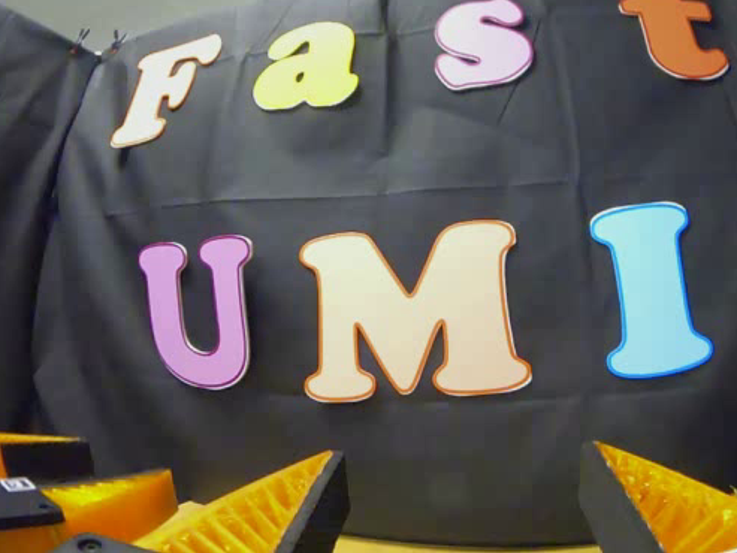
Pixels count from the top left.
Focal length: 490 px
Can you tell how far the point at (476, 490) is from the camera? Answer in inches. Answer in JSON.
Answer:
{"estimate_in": 27.4}
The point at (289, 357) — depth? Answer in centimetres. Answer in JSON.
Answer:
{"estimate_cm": 79.9}
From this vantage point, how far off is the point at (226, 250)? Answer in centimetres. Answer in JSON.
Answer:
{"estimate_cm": 83.3}
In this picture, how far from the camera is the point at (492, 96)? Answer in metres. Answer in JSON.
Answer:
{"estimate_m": 0.798}
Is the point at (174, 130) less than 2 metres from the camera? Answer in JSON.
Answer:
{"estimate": true}
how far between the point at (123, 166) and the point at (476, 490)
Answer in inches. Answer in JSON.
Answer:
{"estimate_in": 41.2}
